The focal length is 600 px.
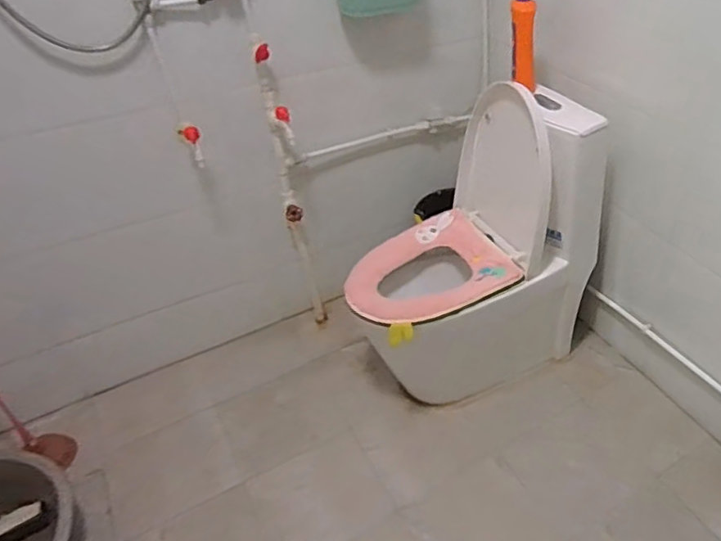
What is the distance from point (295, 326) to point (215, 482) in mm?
526

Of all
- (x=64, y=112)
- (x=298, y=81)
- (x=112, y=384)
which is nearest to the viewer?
(x=64, y=112)

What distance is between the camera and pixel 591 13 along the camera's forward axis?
4.413ft

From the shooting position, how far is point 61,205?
1573 mm

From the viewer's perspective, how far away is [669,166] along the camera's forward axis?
135.8cm

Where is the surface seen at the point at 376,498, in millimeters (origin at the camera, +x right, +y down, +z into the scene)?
(55, 540, 1466)

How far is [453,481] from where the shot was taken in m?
1.493

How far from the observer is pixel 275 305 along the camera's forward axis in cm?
192.5

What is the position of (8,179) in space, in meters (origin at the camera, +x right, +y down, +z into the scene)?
(-0.721, -0.200, 1.470)

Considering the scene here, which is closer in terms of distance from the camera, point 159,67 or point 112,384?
point 159,67

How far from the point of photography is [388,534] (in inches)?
54.72

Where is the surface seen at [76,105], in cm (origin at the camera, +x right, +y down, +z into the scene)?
(-58.2, -35.8, 143.6)

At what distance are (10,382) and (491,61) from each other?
4.906ft

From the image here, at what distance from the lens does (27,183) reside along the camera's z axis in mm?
1498

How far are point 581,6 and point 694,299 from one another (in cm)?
78.7

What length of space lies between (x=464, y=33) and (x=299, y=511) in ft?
4.306

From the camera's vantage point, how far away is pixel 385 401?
5.438ft

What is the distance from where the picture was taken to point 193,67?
1.486m

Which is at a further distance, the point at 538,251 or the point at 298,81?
the point at 298,81

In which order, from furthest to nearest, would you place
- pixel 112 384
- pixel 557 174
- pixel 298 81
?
pixel 112 384, pixel 298 81, pixel 557 174

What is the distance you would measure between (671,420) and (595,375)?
0.244 metres

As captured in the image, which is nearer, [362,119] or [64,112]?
[64,112]

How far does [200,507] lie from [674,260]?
1.297 metres
